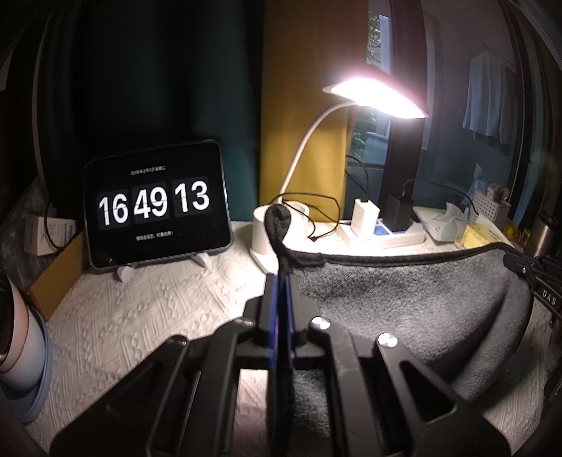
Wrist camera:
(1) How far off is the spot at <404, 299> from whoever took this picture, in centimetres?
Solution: About 12.3 centimeters.
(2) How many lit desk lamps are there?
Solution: There is one lit desk lamp.
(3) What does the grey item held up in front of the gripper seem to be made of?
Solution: It seems to be made of soft, fuzzy fabric.
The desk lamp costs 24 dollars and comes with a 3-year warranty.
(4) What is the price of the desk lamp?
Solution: 24 dollars
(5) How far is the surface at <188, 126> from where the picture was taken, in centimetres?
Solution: About 31.3 centimeters.
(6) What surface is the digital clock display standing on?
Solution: A table with a white textured cover
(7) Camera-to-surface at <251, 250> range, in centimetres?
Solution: About 34.3 centimeters.
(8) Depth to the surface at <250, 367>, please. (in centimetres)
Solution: About 6.4 centimeters.
